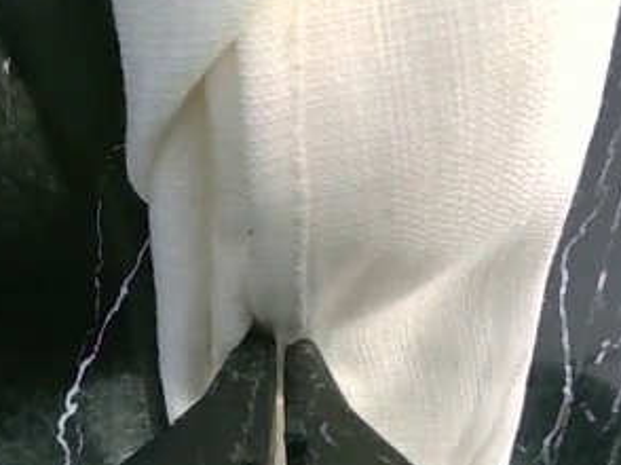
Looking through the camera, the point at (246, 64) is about 122 mm away.
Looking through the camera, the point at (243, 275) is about 136 mm away.
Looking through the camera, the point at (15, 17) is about 108 mm away.
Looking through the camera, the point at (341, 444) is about 94 mm away.
